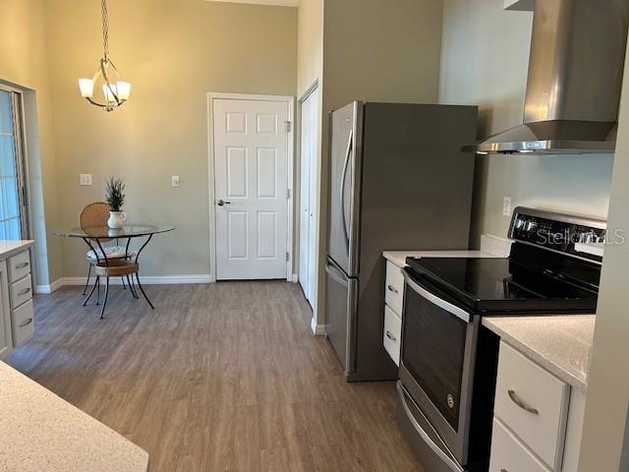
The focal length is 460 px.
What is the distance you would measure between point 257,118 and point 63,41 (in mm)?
2050

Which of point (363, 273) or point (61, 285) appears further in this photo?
point (61, 285)

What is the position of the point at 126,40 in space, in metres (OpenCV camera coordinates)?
(-1.92, -1.99, 4.66)

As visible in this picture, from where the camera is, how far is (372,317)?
2.85m

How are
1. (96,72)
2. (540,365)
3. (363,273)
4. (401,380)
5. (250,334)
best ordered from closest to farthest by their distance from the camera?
1. (540,365)
2. (401,380)
3. (363,273)
4. (250,334)
5. (96,72)

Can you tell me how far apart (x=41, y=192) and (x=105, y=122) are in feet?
3.12

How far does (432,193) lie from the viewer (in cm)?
275

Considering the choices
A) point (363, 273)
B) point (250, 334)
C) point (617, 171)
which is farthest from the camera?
point (250, 334)

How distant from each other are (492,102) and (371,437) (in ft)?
6.57

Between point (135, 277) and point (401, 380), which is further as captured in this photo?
point (135, 277)

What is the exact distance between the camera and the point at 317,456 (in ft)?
7.12

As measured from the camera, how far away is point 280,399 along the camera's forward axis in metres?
2.67

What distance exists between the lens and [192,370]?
9.93ft

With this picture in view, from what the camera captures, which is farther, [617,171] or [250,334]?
[250,334]

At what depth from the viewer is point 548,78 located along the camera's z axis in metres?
1.76

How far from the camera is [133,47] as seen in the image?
15.3 feet

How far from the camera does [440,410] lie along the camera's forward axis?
6.06ft

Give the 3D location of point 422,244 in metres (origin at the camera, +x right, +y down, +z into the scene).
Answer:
(0.66, 0.05, 2.79)

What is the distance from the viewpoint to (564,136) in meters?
1.61

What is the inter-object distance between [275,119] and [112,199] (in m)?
1.91

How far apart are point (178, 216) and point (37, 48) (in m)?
2.06

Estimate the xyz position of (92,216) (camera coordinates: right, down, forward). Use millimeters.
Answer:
(-2216, -192, 4570)

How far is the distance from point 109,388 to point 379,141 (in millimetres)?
2190
